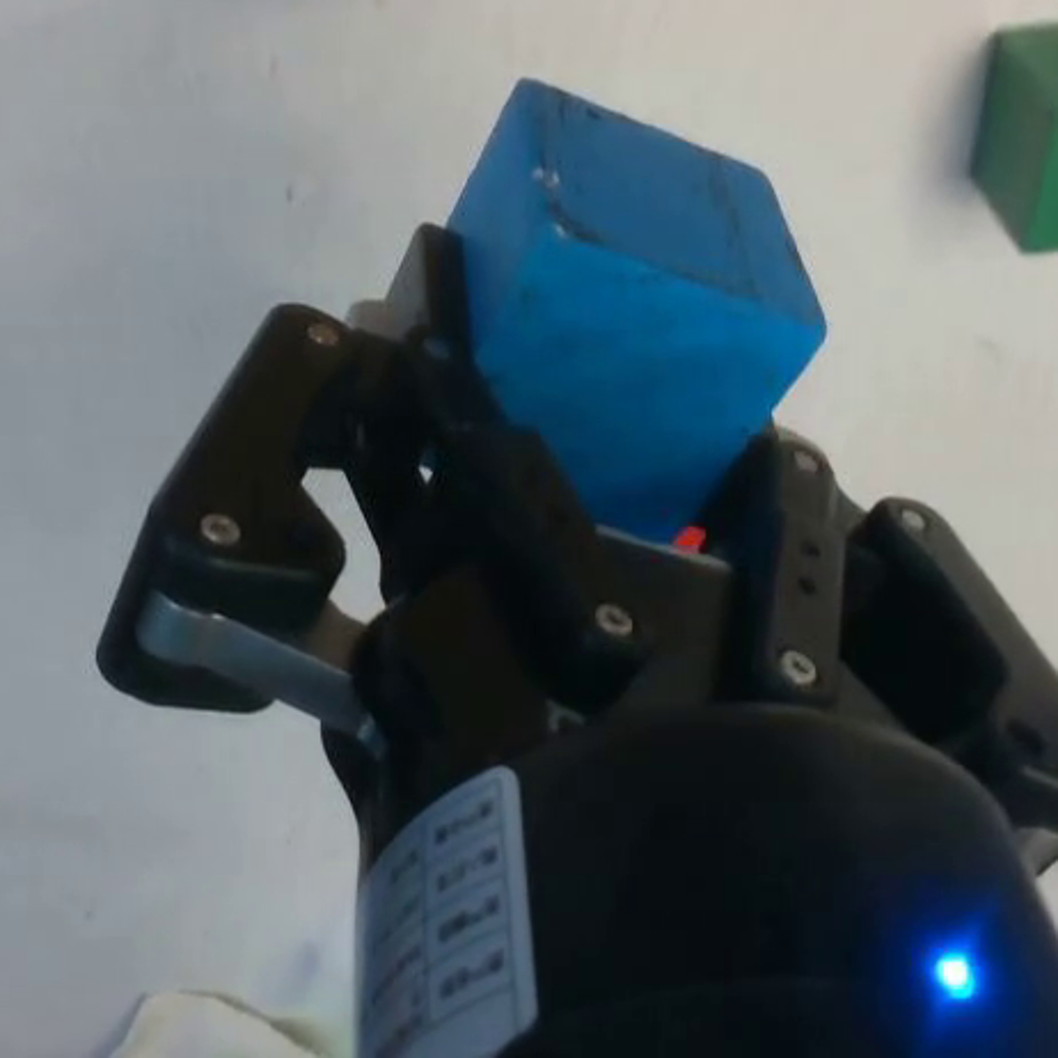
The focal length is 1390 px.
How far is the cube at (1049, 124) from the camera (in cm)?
41.3
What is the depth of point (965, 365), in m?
0.515
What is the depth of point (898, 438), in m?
0.538
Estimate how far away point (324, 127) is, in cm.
44.0
